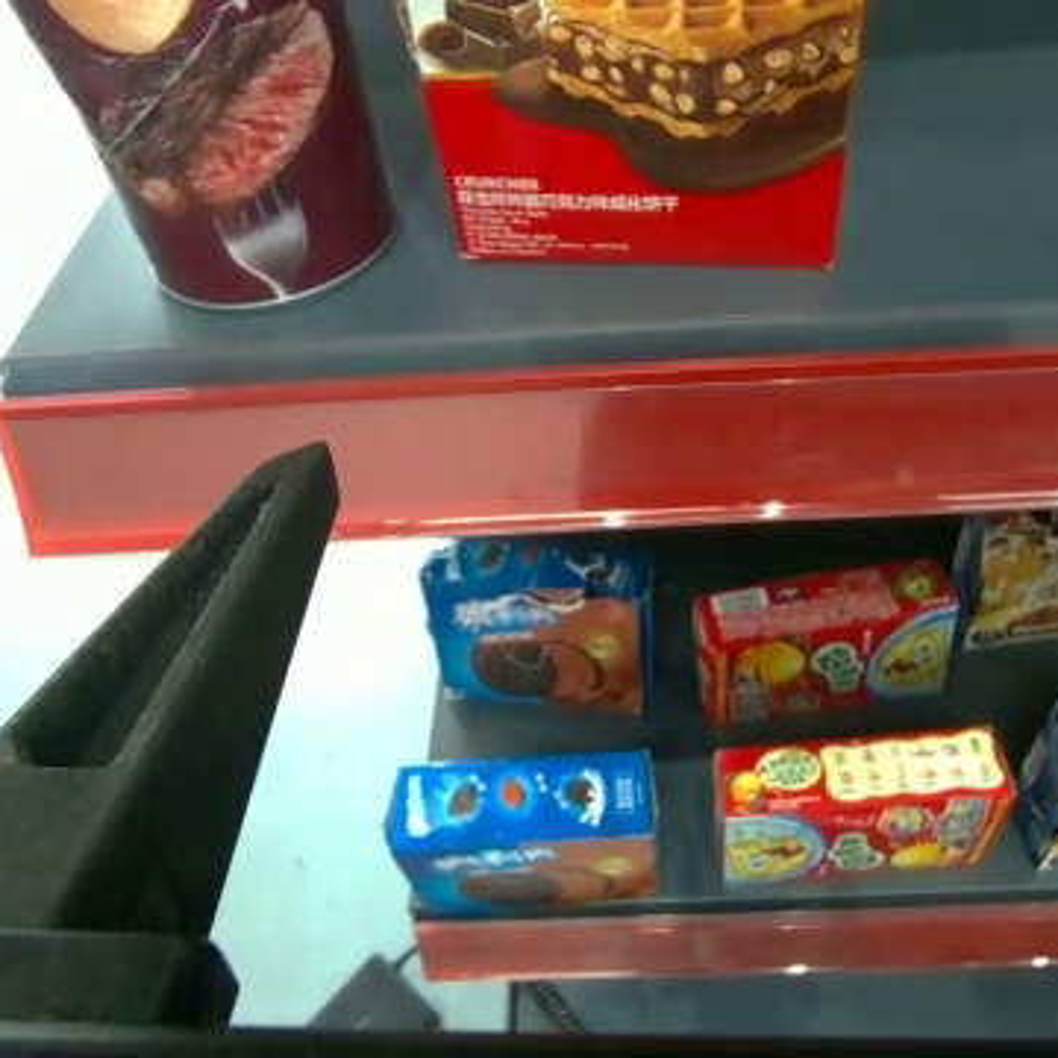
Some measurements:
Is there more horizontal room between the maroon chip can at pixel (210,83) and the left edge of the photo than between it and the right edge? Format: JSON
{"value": "no"}

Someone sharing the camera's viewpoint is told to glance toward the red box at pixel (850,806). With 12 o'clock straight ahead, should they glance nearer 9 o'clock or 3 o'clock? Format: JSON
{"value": "3 o'clock"}

